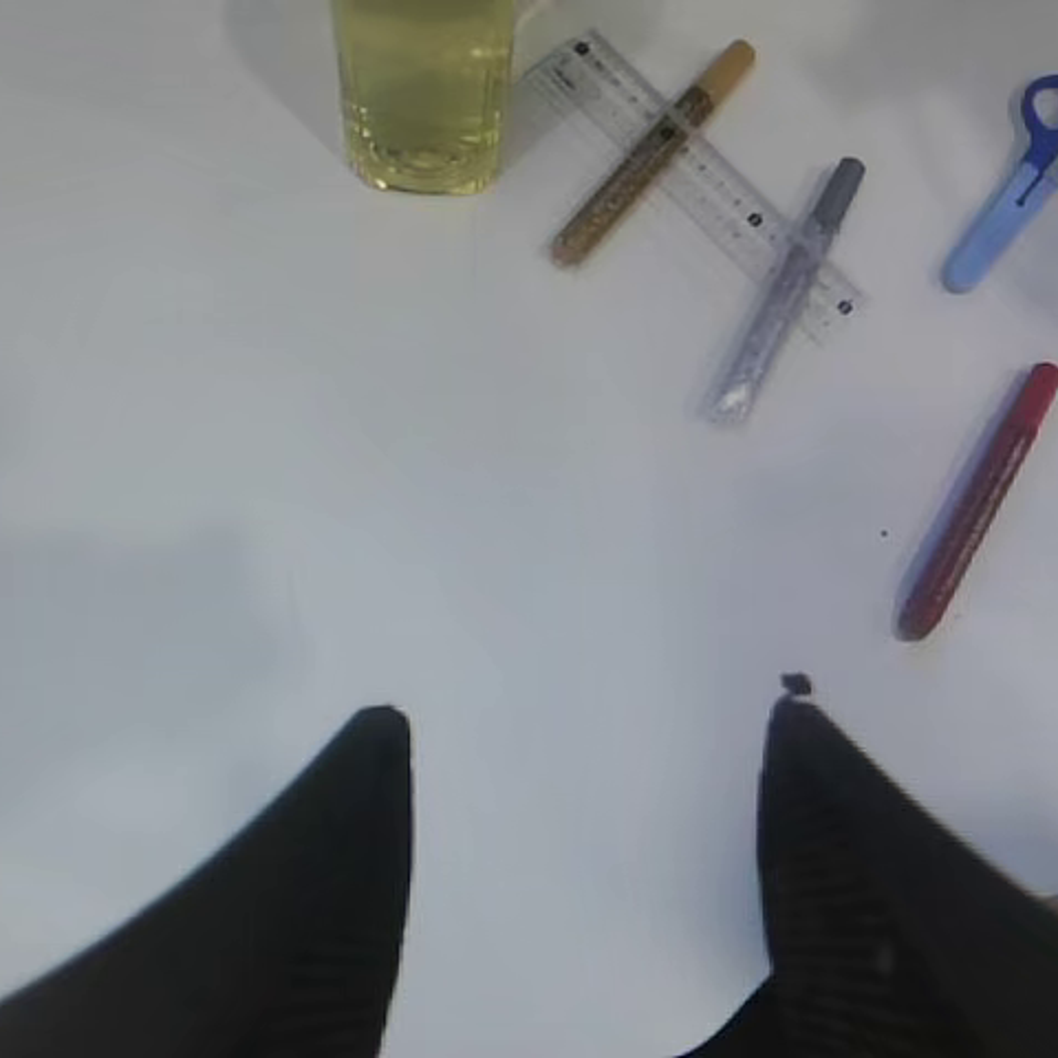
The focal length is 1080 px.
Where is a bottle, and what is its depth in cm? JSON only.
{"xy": [426, 65], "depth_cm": 35.6}
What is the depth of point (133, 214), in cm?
41.2
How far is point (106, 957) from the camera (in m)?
0.073
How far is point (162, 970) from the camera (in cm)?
7.1
